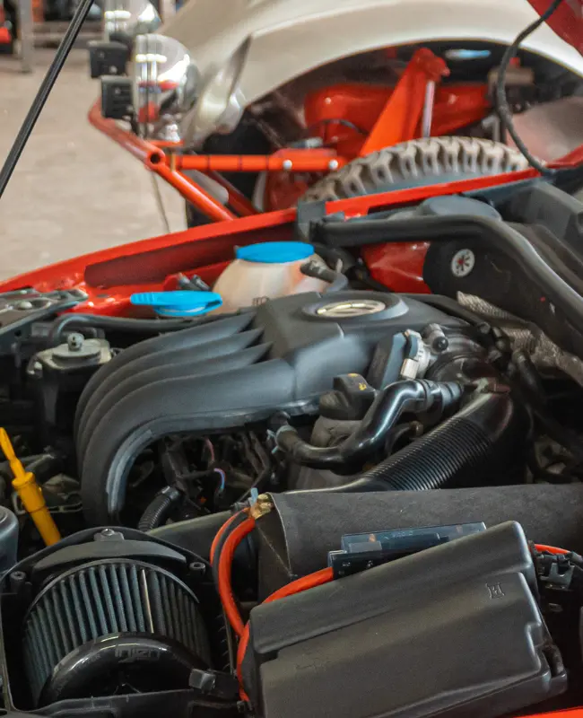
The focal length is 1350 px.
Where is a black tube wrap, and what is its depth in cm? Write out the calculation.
Position in the image: (453, 450)
Opposite edges: (317, 492), (526, 420)
Apparent size = sqrt((526 - 317)^2 + (492 - 420)^2) = 221 px
Actual size: about 25.3 cm
Distance from the camera = focal length * actual size / apparent size = 1350 * 25.3 / 221 = 154.5 cm
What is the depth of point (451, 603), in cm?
119.1
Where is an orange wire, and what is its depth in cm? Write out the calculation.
Position in the image: (275, 596)
Opposite edges: (237, 676), (323, 568)
Apparent size = sqrt((323 - 237)^2 + (676 - 568)^2) = 138 px
Actual size: about 12.8 cm
Distance from the camera = focal length * actual size / apparent size = 1350 * 12.8 / 138 = 125.2 cm
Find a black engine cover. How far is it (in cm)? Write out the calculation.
Position in the image: (229, 377)
Opposite edges: (78, 444), (420, 302)
Apparent size = sqrt((420 - 78)^2 + (444 - 302)^2) = 370 px
Actual size: about 45.7 cm
Distance from the camera = focal length * actual size / apparent size = 1350 * 45.7 / 370 = 166.7 cm
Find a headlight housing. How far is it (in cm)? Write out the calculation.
Position in the image: (220, 100)
Opposite edges: (196, 142), (248, 39)
Apparent size = sqrt((248 - 196)^2 + (142 - 39)^2) = 115 px
Actual size: about 24.7 cm
Distance from the camera = focal length * actual size / apparent size = 1350 * 24.7 / 115 = 290.0 cm
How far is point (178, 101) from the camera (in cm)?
279.7
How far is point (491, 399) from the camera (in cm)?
158.4
